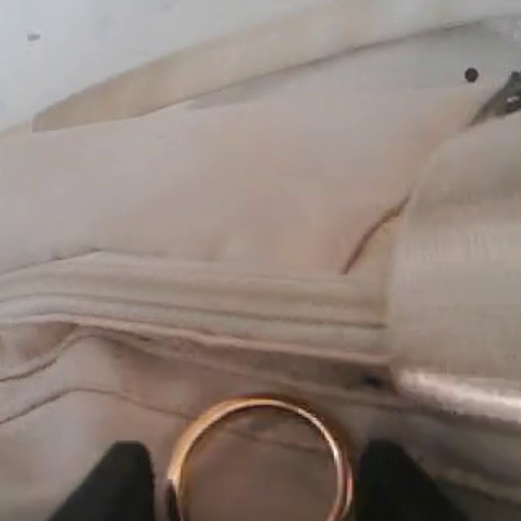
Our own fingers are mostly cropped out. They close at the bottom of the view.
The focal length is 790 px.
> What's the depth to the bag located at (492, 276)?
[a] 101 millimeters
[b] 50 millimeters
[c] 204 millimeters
a
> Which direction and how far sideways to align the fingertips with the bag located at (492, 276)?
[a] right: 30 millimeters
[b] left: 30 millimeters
a
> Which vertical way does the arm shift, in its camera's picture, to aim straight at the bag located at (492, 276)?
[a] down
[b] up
b
